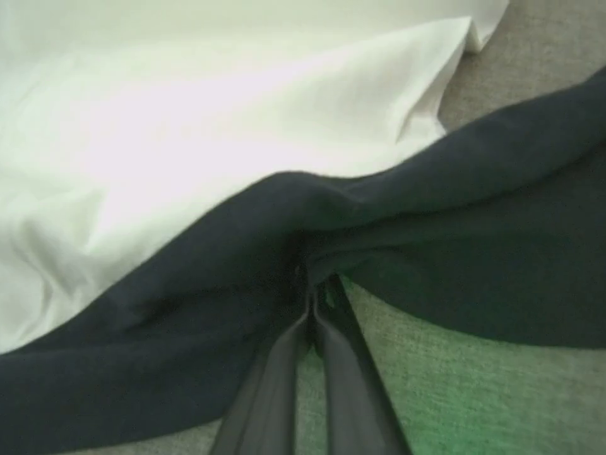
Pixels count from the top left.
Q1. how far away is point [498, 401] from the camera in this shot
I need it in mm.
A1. 90 mm

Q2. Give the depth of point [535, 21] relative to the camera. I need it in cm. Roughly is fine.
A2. 12 cm

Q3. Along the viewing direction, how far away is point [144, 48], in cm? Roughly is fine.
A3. 13 cm

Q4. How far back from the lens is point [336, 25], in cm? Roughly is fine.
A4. 12 cm

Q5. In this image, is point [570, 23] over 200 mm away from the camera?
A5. no

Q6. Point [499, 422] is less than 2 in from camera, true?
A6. no

